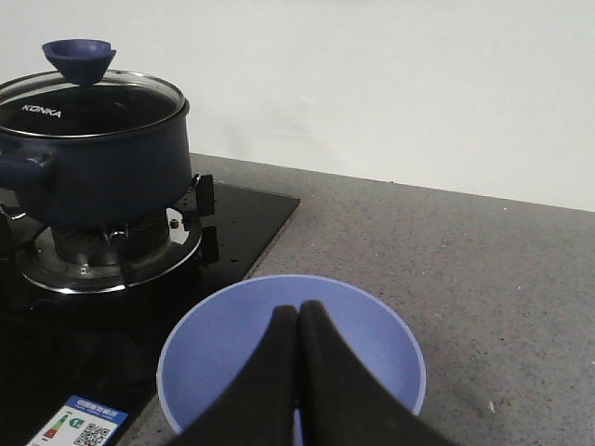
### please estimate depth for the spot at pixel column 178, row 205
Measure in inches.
around 19.5in

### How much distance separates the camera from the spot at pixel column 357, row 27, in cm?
around 57.8cm

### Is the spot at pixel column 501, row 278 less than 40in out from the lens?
yes

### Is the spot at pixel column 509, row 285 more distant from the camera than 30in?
no

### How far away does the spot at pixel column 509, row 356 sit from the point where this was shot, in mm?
around 361mm

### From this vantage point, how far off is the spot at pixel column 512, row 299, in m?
around 0.424m

